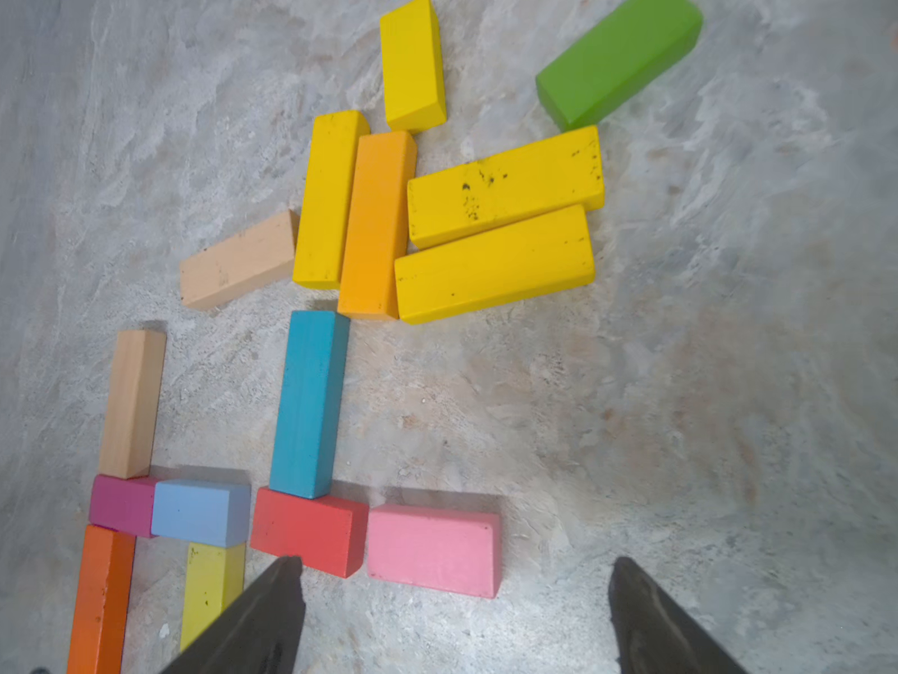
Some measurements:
vertical gripper-frame offset to the yellow block at <544, 176>? Roughly is fine.
up: 79 mm

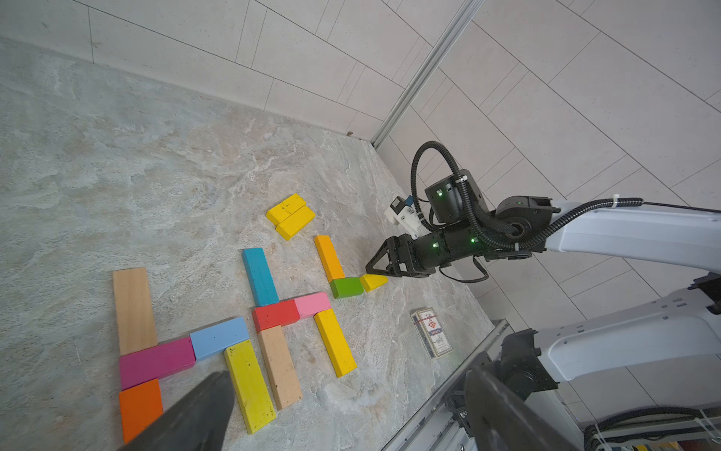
vertical gripper-frame offset to the orange block at <141, 401>? Roughly is fine.
down: 141 mm

